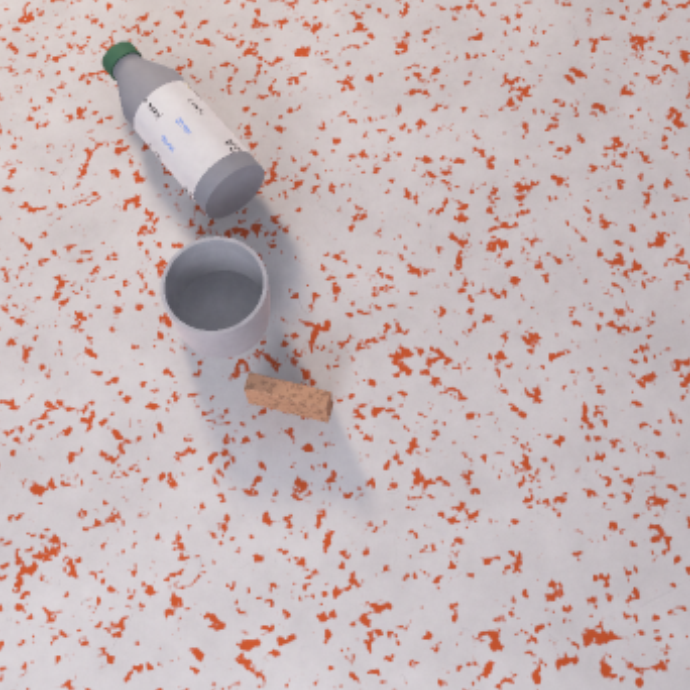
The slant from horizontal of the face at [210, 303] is 0°.
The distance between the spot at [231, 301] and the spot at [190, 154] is 4.4 inches.
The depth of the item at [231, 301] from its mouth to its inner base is 1.8 inches.
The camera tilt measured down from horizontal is 68°.
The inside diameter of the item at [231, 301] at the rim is 2.7 inches.
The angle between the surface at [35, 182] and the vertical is 90°.
